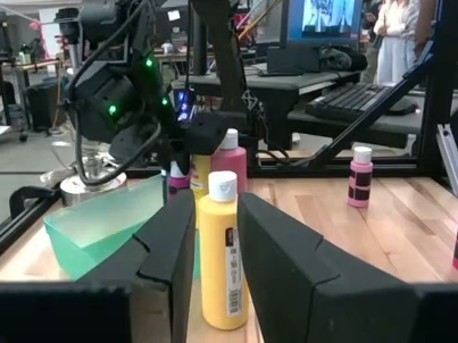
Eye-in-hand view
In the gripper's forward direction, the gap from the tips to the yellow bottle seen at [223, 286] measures 8 in.
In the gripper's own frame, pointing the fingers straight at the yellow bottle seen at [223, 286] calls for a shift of 1 in to the right and 8 in down.
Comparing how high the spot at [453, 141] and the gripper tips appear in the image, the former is higher.
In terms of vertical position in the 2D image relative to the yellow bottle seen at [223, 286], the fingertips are further up.
